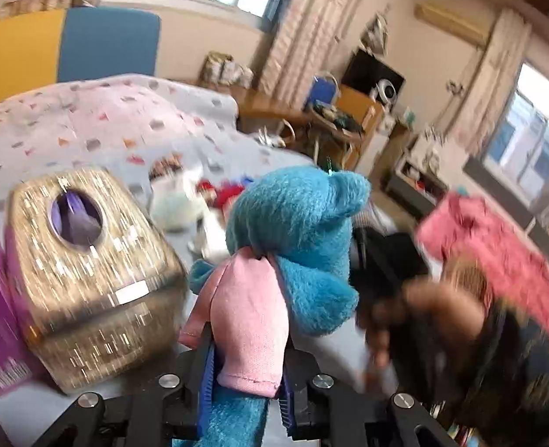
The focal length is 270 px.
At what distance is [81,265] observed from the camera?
130mm

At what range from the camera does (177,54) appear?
3.557 feet

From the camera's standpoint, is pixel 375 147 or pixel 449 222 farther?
pixel 375 147

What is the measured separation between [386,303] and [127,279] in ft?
0.604

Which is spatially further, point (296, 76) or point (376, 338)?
point (296, 76)

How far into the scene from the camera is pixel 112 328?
130 millimetres

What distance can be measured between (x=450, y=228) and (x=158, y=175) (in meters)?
1.173

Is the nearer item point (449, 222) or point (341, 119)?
point (449, 222)

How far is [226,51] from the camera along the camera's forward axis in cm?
125.4

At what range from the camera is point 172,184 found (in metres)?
0.350

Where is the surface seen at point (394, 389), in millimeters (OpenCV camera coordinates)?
(148, 186, 249)

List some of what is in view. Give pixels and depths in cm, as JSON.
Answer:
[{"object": "patterned table", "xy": [80, 128], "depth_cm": 44.7}, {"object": "blue plush toy", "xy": [299, 241], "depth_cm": 11.1}]

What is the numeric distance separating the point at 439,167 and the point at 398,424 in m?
2.805

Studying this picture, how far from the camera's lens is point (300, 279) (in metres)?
0.111

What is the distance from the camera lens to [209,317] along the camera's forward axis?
112 mm

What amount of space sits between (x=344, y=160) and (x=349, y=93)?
596 mm

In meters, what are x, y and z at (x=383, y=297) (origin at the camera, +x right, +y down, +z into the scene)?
(0.087, 0.055, 0.193)

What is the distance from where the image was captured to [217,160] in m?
0.529
